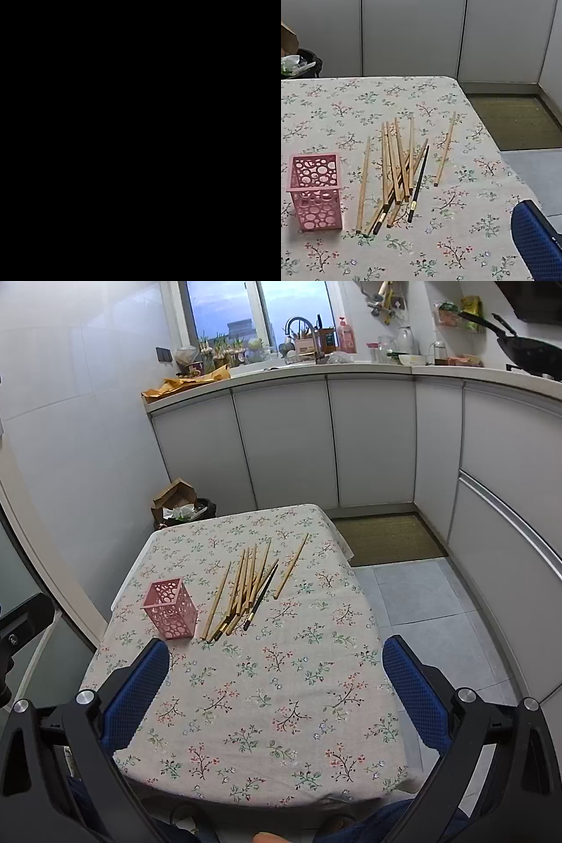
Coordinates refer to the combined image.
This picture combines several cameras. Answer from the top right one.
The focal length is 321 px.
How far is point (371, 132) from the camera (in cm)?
68.8
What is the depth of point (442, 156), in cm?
63.0
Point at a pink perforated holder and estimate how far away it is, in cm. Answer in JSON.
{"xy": [315, 192], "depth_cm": 43.3}
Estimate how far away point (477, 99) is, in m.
1.392
